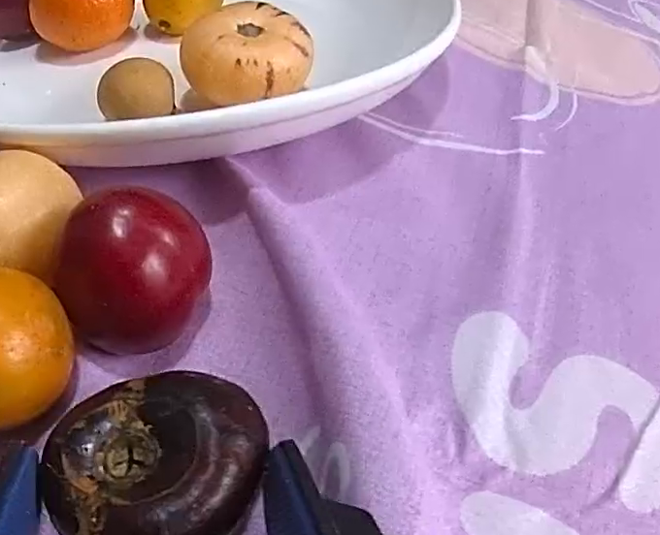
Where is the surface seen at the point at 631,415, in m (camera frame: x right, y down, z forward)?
(0.087, 0.037, 0.149)

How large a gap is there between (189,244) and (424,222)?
0.276 ft

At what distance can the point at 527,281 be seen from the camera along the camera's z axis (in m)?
0.178

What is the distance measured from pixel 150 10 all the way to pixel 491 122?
0.512 ft

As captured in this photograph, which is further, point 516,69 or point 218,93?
point 516,69

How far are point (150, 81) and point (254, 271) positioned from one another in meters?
0.077

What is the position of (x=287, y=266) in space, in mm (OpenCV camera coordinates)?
(-12, 0, 164)

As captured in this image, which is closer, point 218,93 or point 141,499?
point 141,499

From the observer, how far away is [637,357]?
163 millimetres

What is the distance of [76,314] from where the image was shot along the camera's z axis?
0.434 feet

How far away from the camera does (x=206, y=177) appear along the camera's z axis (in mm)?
196

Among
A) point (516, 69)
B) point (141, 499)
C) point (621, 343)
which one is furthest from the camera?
point (516, 69)

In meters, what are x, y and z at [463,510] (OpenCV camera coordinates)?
(0.033, 0.053, 0.126)

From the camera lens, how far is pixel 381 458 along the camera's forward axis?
0.127m

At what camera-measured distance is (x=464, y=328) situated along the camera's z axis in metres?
0.163

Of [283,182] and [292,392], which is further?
[283,182]

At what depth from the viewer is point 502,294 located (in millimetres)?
173

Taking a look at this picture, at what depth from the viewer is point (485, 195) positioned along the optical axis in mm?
204

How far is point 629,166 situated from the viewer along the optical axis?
23.1 cm

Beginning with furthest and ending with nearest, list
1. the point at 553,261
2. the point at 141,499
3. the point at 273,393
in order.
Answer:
the point at 553,261
the point at 273,393
the point at 141,499

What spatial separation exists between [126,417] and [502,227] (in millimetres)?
135

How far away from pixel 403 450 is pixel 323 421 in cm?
2.0

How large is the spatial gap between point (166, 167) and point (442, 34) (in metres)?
0.110
